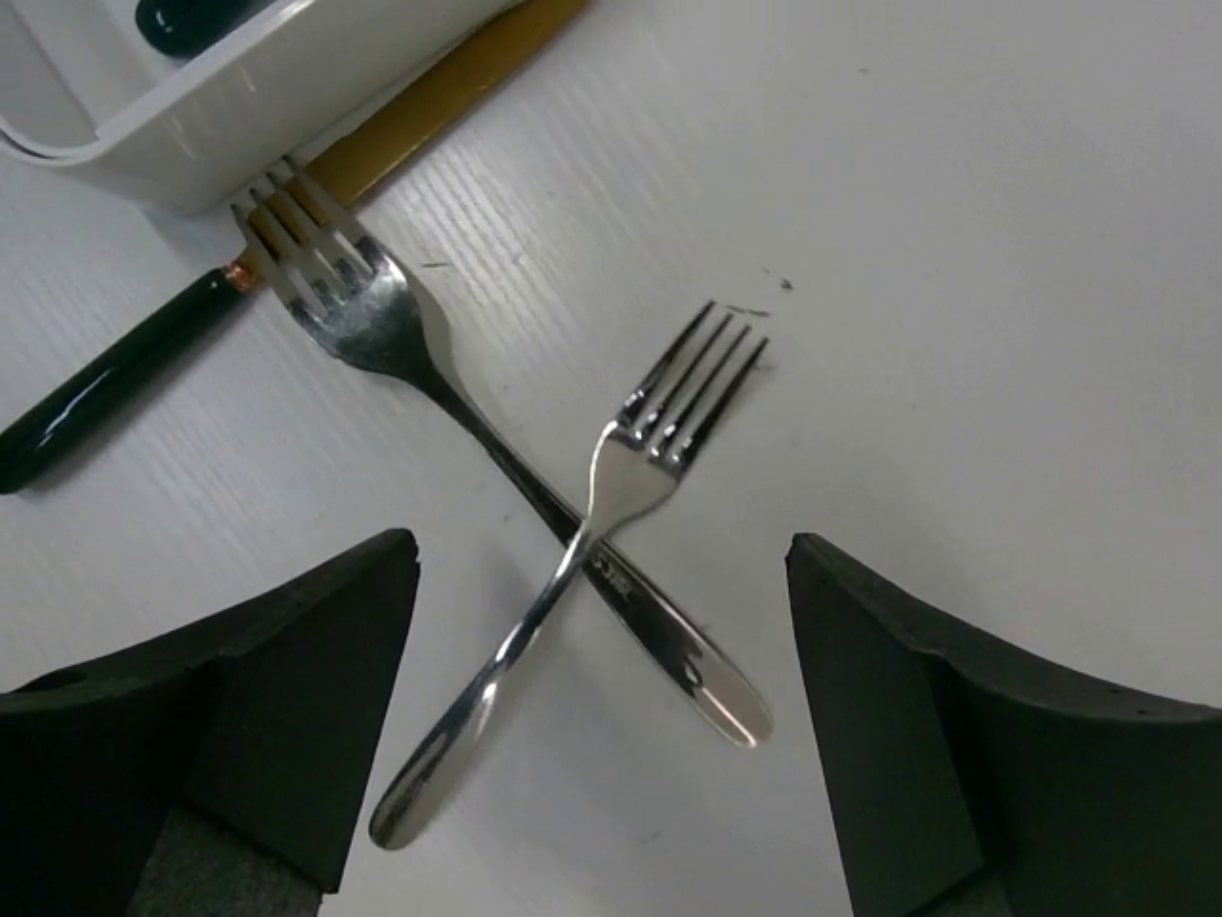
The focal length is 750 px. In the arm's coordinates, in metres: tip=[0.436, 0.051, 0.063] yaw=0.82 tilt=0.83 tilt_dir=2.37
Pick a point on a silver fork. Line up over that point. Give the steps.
Silver fork: at (655, 438)
Spot straight below the gripper: (601, 521)
Error right in the image ≈ 0.013 m
Error up in the image ≈ 0.021 m
Image right, in the arm's axes = (cos(yaw), sin(yaw)) = (cos(0.82), sin(0.82)) = (0.682, 0.731)
Image up, in the arm's axes = (-sin(yaw), cos(yaw)) = (-0.731, 0.682)
Move = error right × image right + error up × image up = 0.013 × (0.682, 0.731) + 0.021 × (-0.731, 0.682) = (-0.006, 0.024) m
Target = tip + move = (0.436, 0.051) + (-0.006, 0.024) = (0.430, 0.075) m
Length of the move = √((-0.006)² + 0.024²) = 0.025 m
Lined up already (within 0.02 m)? 0.025 ≥ 0.02, so no
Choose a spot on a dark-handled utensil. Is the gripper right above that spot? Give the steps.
Dark-handled utensil: at (358, 161)
Spot straight below the gripper: (601, 521)
Error right in the image ≈ -0.061 m
Error up in the image ≈ 0.089 m
Image right, in the arm's axes = (cos(yaw), sin(yaw)) = (cos(0.82), sin(0.82)) = (0.682, 0.731)
Image up, in the arm's axes = (-sin(yaw), cos(yaw)) = (-0.731, 0.682)
Move = error right × image right + error up × image up = -0.061 × (0.682, 0.731) + 0.089 × (-0.731, 0.682) = (-0.107, 0.016) m
Target = tip + move = (0.436, 0.051) + (-0.107, 0.016) = (0.329, 0.067) m
Length of the move = √((-0.107)² + 0.016²) = 0.108 m
Lined up (within 0.02 m)? 0.108 ≥ 0.02, so no
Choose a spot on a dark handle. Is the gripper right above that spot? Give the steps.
Dark handle: at (104, 386)
Spot straight below the gripper: (601, 521)
Error right in the image ≈ -0.124 m
Error up in the image ≈ 0.033 m
Image right, in the arm's axes = (cos(yaw), sin(yaw)) = (cos(0.82), sin(0.82)) = (0.682, 0.731)
Image up, in the arm's axes = (-sin(yaw), cos(yaw)) = (-0.731, 0.682)
Move = error right × image right + error up × image up = -0.124 × (0.682, 0.731) + 0.033 × (-0.731, 0.682) = (-0.109, -0.068) m
Target = tip + move = (0.436, 0.051) + (-0.109, -0.068) = (0.327, -0.017) m
Length of the move = √((-0.109)² + (-0.068)²) = 0.128 m
Lined up (within 0.02 m)? 0.128 ≥ 0.02, so no
